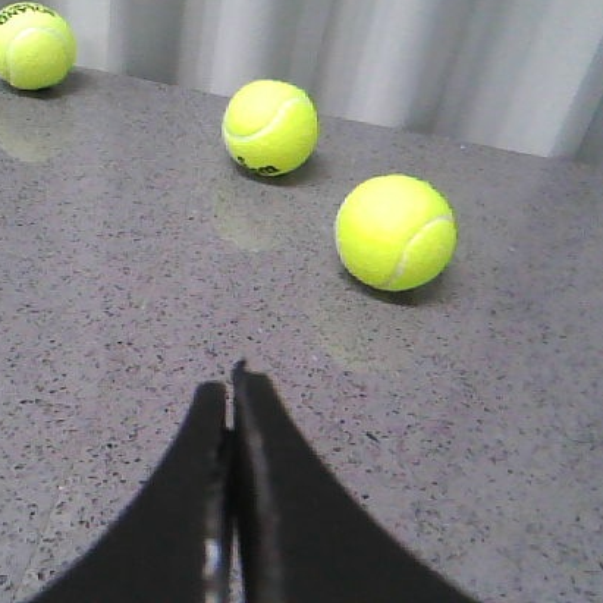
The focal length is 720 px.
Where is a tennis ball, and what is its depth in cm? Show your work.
Pixel: (28, 38)
Edge pixels: (30, 2), (30, 88)
Apparent size = 88 - 2 = 86 px
Real size ≈ 6.5 cm
Depth = focal length * real size / apparent size = 720 * 6.5 / 86 = 54.4 cm
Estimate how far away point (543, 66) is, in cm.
60.4
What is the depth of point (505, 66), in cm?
61.9
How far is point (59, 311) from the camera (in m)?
0.37
